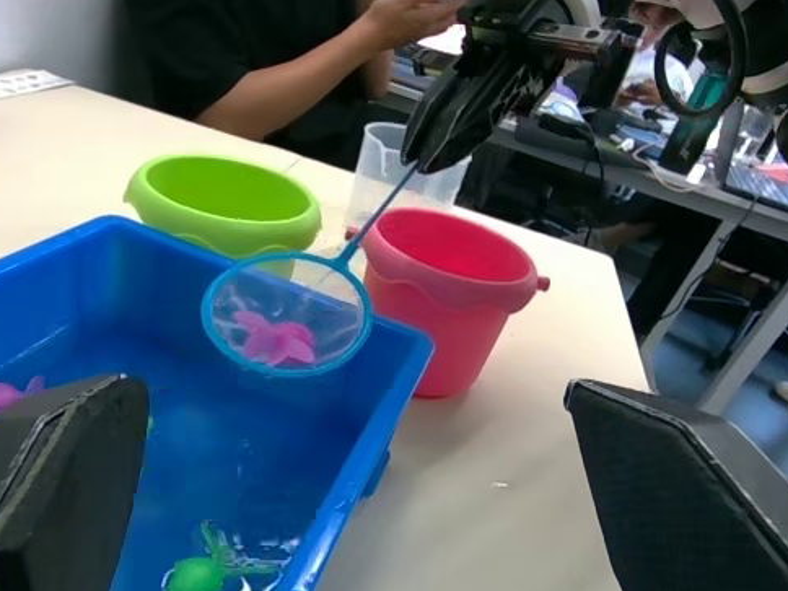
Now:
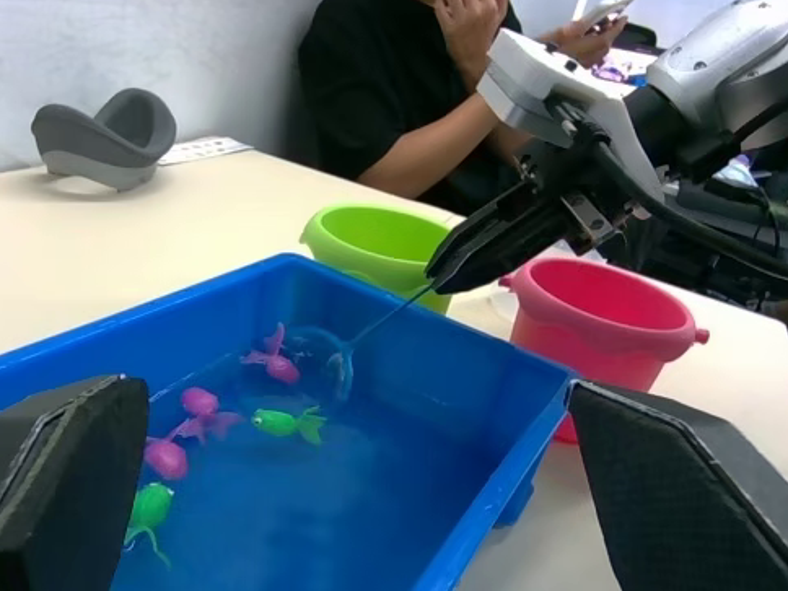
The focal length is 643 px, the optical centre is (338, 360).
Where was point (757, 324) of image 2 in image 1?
[589, 260]
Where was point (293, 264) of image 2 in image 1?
[117, 229]
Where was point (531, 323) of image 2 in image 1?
[381, 282]
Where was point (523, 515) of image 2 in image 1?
[381, 482]
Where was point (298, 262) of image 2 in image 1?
[123, 226]
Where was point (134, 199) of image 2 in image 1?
out of view
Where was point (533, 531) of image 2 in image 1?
[392, 498]
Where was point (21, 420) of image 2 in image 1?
on the gripper
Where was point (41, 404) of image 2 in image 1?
on the gripper
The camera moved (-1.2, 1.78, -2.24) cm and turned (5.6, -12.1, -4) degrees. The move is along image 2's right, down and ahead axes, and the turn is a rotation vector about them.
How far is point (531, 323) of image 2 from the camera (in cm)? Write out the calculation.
In image 1: (381, 282)
Lens distortion: small
With the camera's turn undone = (381, 282) rotated by (-5.6, 12.1, 4) degrees = (524, 352)
Disparity in y = 352 - 323 = 29 px
Pixels from centre = 352 - 360 = -8 px
Depth = (focal length * move down - pixels from centre * move ahead) / disparity = (643 * 1.78 - (-8) * (-2.24)) / 29 = (1144.54 - 17.92) / 29 = 1126.62 / 29 = 38.8 cm
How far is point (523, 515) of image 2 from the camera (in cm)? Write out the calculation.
In image 1: (381, 482)
Lens distortion: small
With the camera's turn undone = (381, 482) rotated by (-5.6, 12.1, 4) degrees = (513, 562)
Disparity in y = 562 - 515 = 47 px
Pixels from centre = 562 - 360 = 202 px
Depth = (focal length * move down - pixels from centre * move ahead) / disparity = (643 * 1.78 - 202 * (-2.24)) / 47 = (1144.54 - (-452.48)) / 47 = 1597.02 / 47 = 34.0 cm
